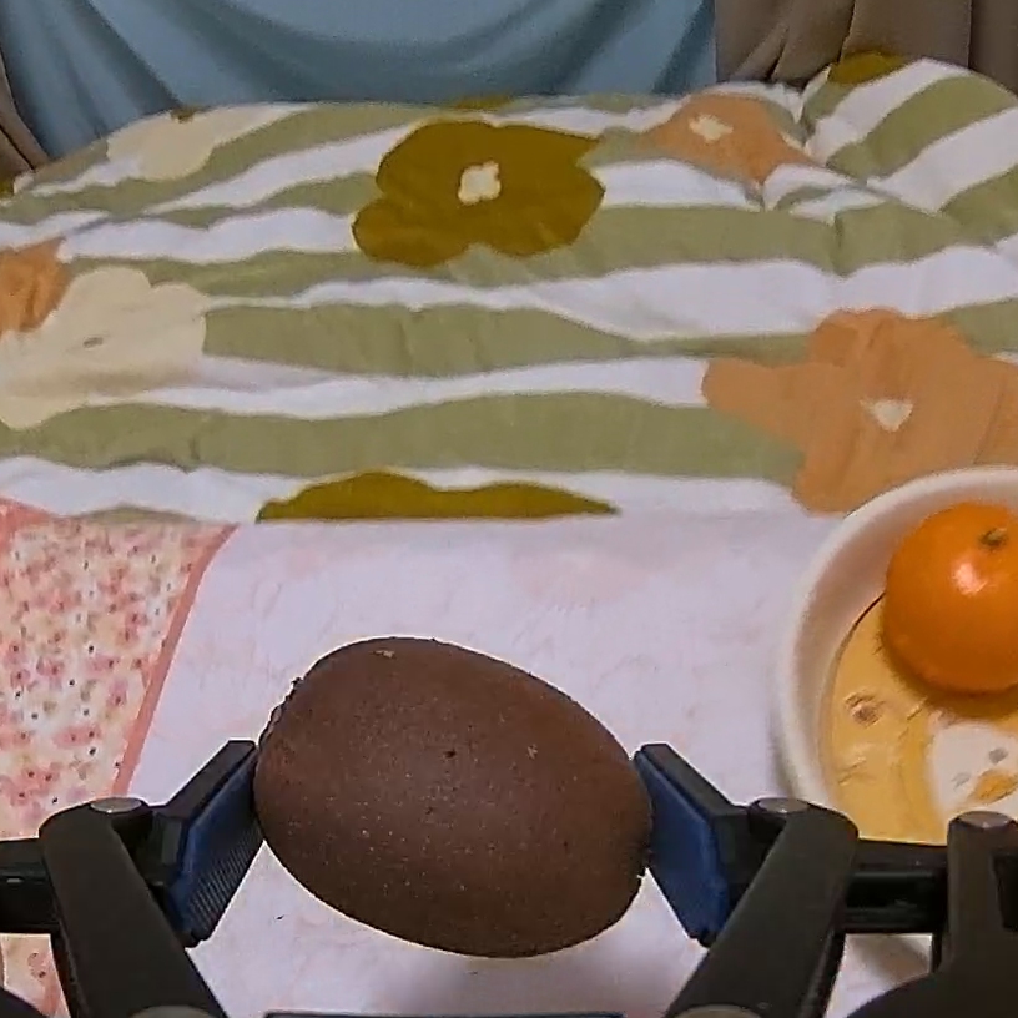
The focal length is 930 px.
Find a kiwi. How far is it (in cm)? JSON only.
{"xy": [431, 789], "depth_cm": 11.6}
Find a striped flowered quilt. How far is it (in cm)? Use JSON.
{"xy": [840, 288], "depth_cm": 72.5}
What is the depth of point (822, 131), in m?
1.00
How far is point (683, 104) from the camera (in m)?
1.07
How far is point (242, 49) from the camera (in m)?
1.31
